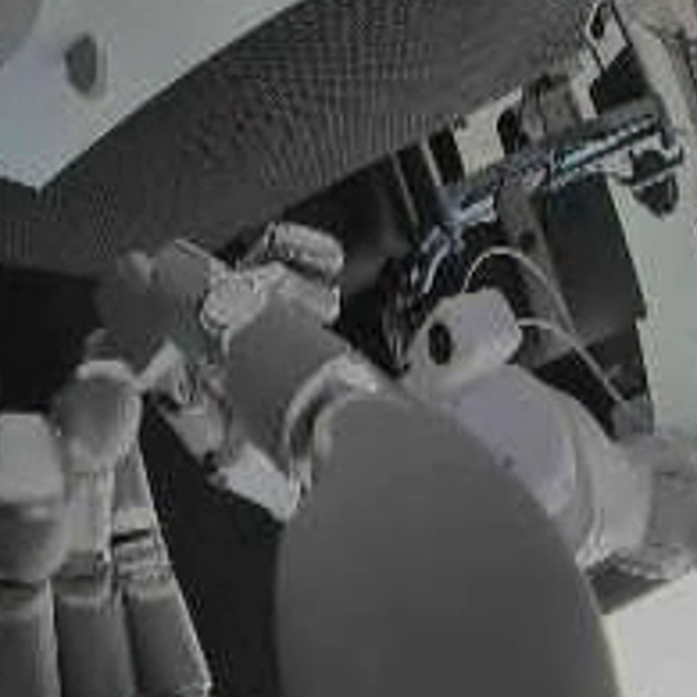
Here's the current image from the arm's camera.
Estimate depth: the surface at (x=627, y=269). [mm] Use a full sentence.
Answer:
The distance between the lens and the surface at (x=627, y=269) is 1122mm.
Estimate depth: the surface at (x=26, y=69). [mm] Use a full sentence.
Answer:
The distance between the lens and the surface at (x=26, y=69) is 196mm.
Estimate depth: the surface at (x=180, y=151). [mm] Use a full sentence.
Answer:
The distance between the lens and the surface at (x=180, y=151) is 388mm.
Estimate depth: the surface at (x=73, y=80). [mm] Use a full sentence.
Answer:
The distance between the lens and the surface at (x=73, y=80) is 205mm.
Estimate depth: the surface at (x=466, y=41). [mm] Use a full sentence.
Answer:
The distance between the lens and the surface at (x=466, y=41) is 441mm.
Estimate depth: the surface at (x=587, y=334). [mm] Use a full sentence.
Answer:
The distance between the lens and the surface at (x=587, y=334) is 1145mm.
